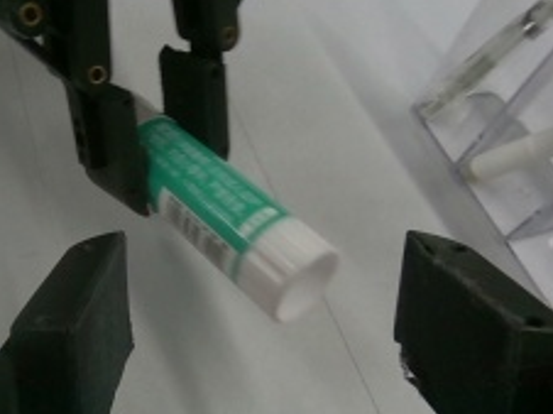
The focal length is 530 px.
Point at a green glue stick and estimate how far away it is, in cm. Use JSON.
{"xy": [277, 260], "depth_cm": 13.5}
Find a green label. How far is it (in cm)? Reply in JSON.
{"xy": [194, 177], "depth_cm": 14.8}
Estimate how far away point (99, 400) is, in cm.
8.0
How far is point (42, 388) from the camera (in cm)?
7.1
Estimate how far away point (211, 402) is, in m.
0.179
